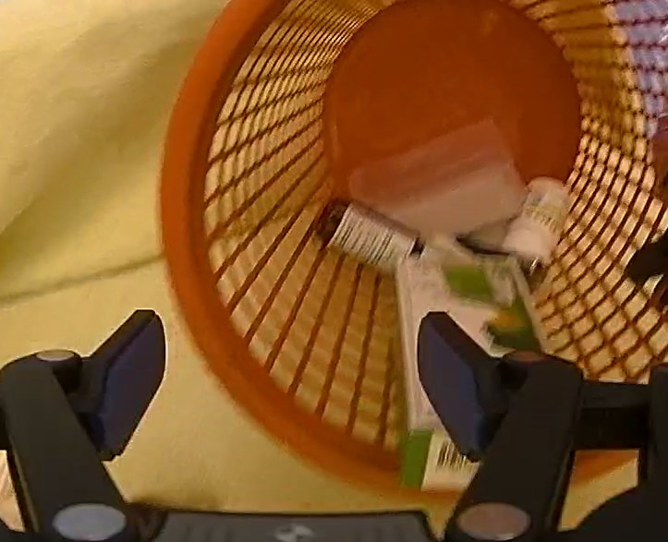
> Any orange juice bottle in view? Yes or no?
no
> Where in the image can you see the dark bottle?
(370, 233)
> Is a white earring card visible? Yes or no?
no
> Camera-wise, the white bottle or point (223, 358), which is closer?
point (223, 358)
